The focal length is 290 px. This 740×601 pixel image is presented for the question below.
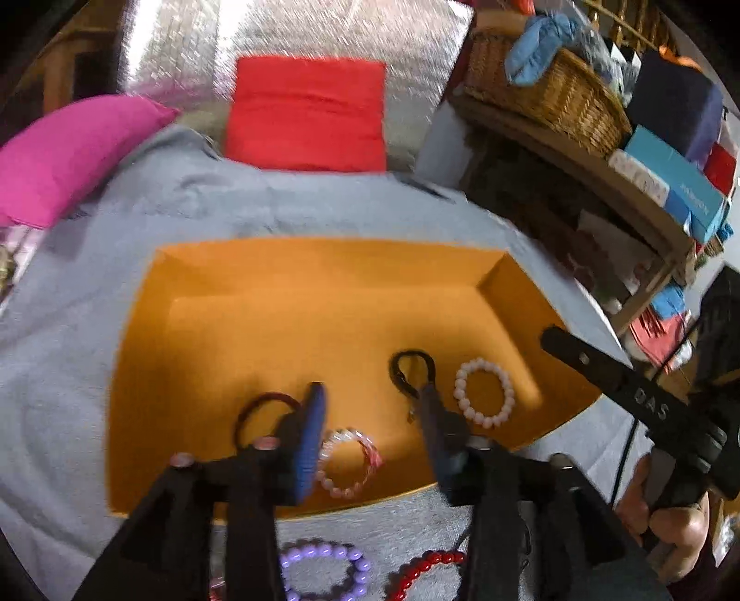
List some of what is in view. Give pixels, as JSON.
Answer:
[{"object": "grey cloth", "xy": [70, 333]}]

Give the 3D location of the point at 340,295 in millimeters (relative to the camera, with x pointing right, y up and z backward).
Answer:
(-28, 22, -272)

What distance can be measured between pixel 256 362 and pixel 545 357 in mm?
275

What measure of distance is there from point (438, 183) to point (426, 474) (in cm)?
103.2

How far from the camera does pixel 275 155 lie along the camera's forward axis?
1.684 feet

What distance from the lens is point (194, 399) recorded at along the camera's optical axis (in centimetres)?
17.1

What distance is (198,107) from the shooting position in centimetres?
51.4

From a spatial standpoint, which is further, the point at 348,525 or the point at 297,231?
the point at 297,231

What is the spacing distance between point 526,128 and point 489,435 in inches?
26.34

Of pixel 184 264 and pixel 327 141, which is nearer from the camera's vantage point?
pixel 184 264

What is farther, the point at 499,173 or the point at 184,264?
the point at 499,173

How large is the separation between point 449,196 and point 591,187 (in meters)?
0.322

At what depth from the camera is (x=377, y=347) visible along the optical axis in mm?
241

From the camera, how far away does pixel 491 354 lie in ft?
0.872

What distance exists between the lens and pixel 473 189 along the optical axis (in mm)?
961

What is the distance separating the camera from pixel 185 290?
220 mm

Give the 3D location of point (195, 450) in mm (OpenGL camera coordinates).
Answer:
(-115, -88, -147)

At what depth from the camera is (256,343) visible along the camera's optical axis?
0.216m
